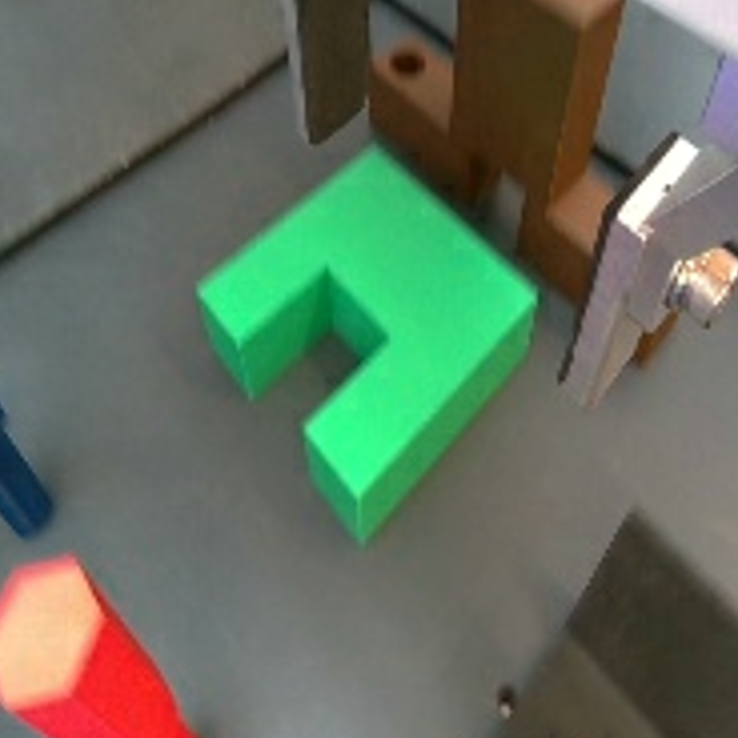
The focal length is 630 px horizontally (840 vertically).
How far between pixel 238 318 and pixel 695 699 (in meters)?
0.191

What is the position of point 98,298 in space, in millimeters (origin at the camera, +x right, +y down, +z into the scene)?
(-126, -25, 301)

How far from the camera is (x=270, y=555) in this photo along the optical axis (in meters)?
0.241

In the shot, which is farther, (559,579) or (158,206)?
(158,206)

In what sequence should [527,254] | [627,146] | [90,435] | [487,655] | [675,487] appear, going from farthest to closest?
[627,146], [527,254], [90,435], [675,487], [487,655]

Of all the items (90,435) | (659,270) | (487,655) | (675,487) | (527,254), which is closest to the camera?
(659,270)

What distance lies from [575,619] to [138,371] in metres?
0.196

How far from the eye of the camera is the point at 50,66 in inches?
12.25

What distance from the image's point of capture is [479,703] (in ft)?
0.701

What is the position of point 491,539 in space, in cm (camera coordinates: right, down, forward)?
(4.7, 4.9, 24.0)

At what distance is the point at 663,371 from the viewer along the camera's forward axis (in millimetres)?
271

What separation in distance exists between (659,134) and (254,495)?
0.795 ft

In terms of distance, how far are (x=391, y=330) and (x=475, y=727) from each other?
0.368 feet

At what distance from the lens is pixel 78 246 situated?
316 millimetres

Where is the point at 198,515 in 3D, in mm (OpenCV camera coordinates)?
(-66, 43, 249)

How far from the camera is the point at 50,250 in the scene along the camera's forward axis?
0.315 m

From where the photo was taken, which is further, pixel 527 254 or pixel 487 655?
pixel 527 254

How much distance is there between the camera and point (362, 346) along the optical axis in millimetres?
274

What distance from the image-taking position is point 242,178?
0.335 metres

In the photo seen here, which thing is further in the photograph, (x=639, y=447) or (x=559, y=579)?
(x=639, y=447)

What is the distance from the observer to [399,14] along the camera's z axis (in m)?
0.399

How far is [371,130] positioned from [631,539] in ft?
0.730

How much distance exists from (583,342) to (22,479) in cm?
20.2
